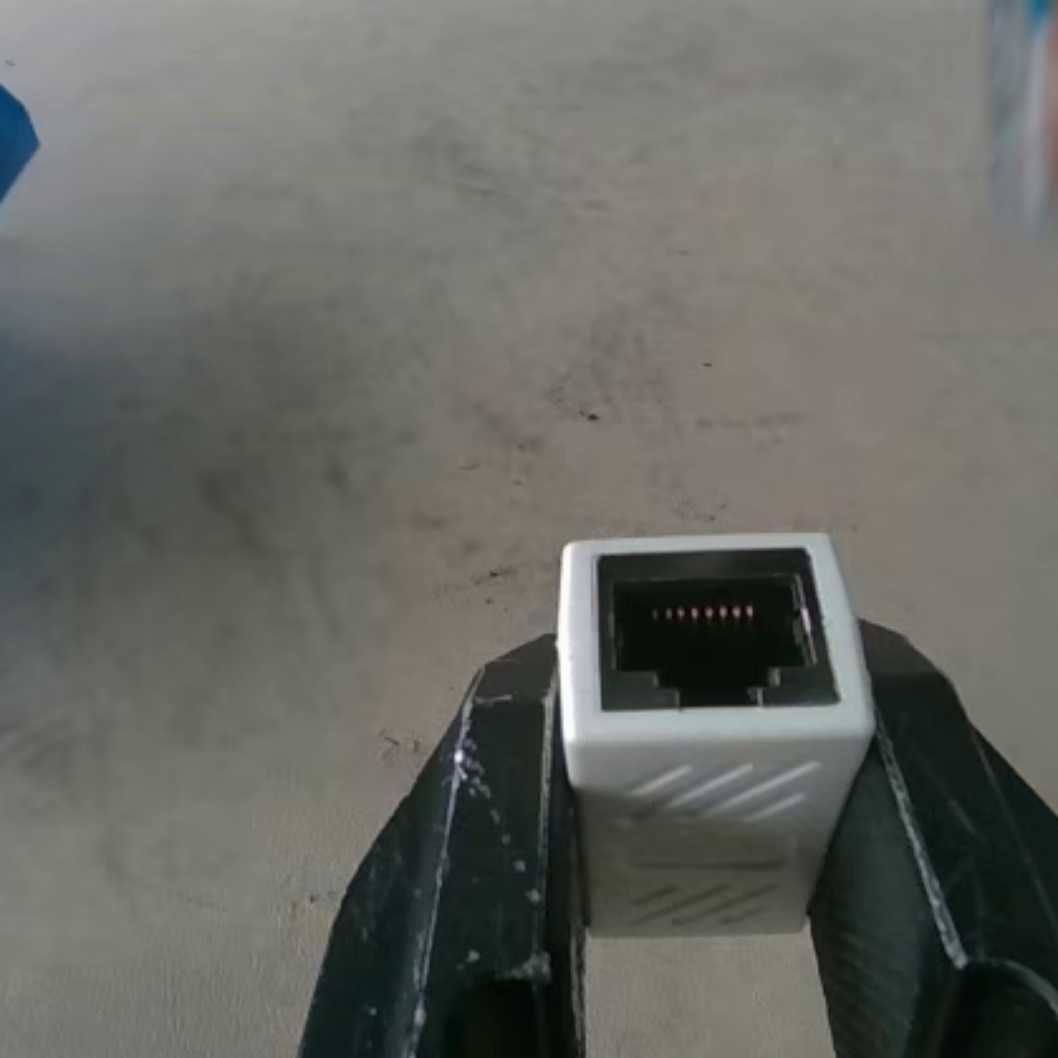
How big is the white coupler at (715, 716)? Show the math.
True size ≈ 3.5 cm
Opposite edges: (710, 535), (722, 934)
Apparent size = √((722 - 710)² + (934 - 535)²) = 399 px
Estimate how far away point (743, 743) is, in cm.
7.0
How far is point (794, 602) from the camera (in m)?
0.078
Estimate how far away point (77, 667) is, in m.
0.136
